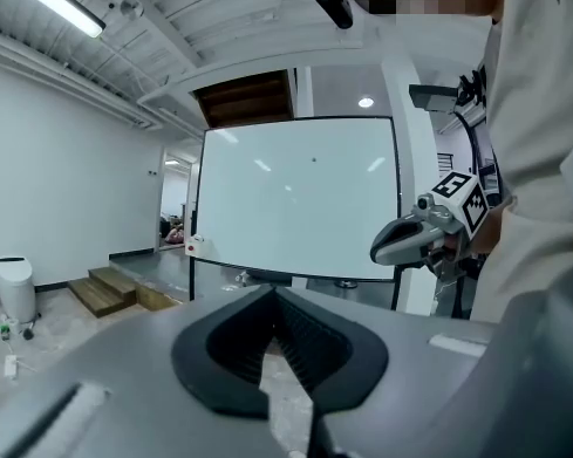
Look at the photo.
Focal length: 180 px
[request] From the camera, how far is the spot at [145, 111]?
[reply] 1842 millimetres
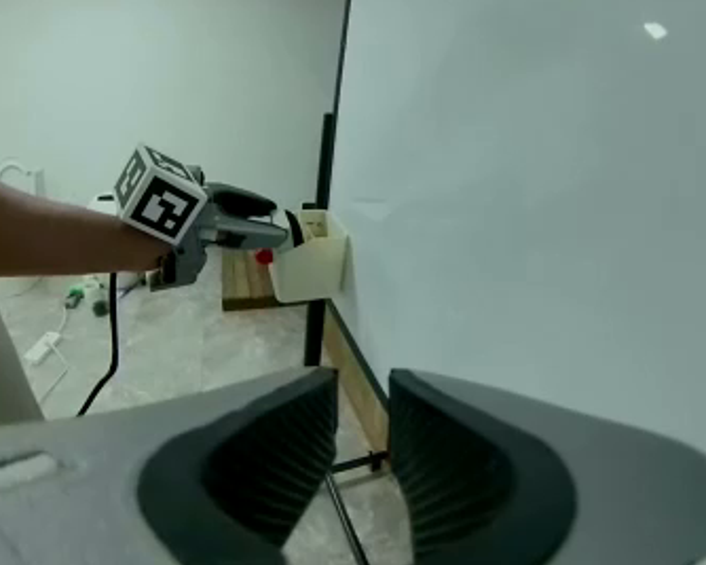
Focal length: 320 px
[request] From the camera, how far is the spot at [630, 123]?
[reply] 109 millimetres
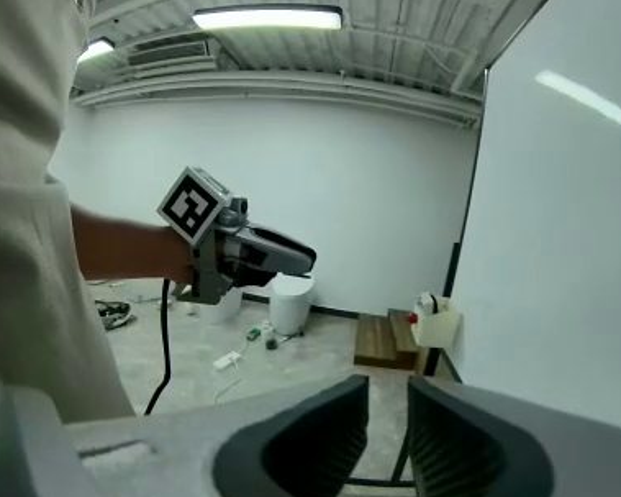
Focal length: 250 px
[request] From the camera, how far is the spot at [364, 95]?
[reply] 2494 millimetres
